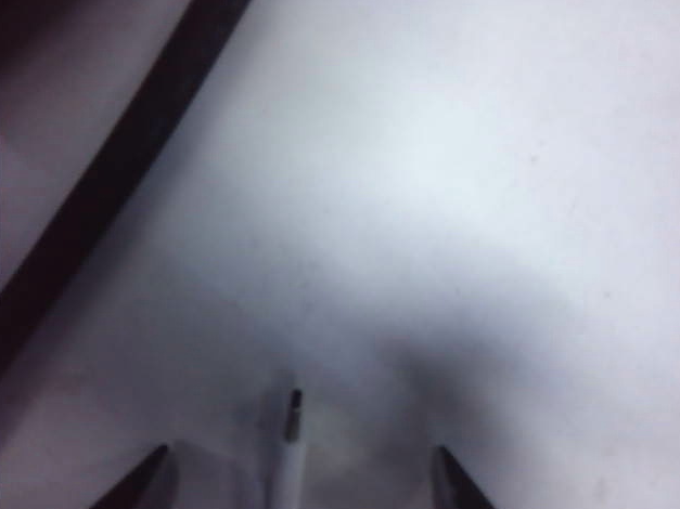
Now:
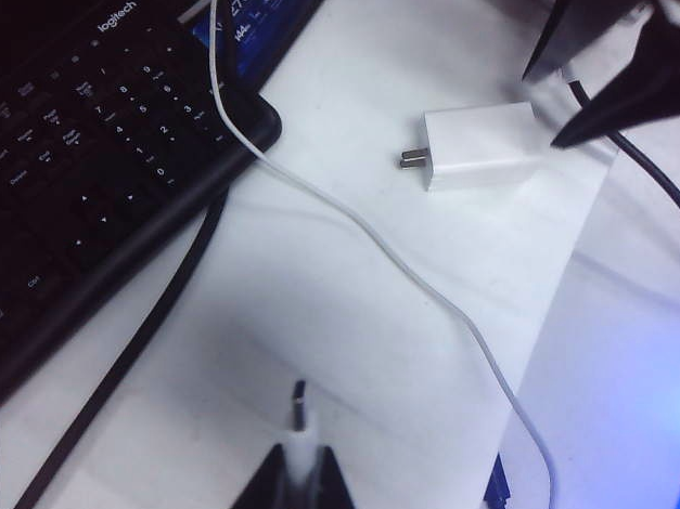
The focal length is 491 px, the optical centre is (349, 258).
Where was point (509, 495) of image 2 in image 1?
out of view
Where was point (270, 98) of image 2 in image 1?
out of view
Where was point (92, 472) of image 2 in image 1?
out of view
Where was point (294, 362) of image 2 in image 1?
[519, 359]
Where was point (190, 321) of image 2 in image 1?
[225, 207]
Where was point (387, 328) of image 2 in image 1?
out of view
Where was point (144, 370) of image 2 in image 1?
[91, 338]
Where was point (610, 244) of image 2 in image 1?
out of view
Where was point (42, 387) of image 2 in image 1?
out of view
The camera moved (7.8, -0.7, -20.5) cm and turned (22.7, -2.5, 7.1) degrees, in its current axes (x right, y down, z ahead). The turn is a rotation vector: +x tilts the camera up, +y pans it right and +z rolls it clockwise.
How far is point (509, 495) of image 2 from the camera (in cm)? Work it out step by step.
In image 1: out of view, so can't triangulate
Estimated depth ≈ 31.2 cm
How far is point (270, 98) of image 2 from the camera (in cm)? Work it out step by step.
In image 1: out of view, so can't triangulate
Estimated depth ≈ 34.3 cm
